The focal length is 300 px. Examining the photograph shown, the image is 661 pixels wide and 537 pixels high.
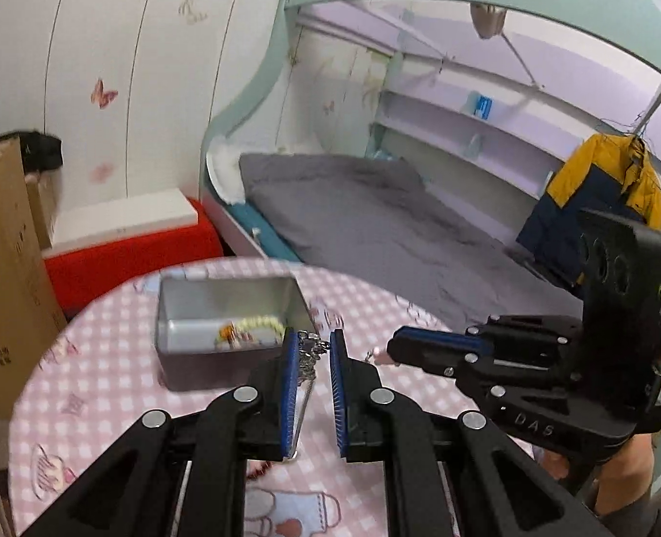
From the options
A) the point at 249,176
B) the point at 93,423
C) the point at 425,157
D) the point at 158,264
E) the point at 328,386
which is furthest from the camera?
the point at 425,157

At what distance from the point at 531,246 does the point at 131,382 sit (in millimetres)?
1400

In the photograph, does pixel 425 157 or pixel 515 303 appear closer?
pixel 515 303

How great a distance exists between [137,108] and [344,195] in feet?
3.23

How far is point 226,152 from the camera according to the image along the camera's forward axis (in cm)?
127.3

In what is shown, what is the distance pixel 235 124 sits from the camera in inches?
49.84

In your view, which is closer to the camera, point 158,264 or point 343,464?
point 343,464

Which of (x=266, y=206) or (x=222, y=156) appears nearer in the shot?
(x=266, y=206)

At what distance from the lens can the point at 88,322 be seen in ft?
0.85

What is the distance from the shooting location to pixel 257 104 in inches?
50.06

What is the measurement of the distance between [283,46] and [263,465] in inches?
61.12

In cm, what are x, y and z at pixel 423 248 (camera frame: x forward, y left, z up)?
(103.8, -33.2, 7.0)

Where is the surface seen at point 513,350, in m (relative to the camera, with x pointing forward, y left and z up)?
(0.157, -0.114, -0.051)

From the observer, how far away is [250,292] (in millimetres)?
317

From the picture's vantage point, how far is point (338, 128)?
5.543 feet

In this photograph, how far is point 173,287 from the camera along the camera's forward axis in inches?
10.82

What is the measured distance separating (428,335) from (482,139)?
1.61 m

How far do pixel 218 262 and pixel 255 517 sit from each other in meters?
0.33

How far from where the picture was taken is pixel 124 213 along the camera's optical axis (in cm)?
100.3

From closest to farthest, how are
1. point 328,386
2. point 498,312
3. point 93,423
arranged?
point 93,423 → point 328,386 → point 498,312

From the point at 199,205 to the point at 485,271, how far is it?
1.28m

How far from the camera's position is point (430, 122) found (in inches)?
62.16

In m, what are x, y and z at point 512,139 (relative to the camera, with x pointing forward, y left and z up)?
(1.248, -0.950, 0.659)
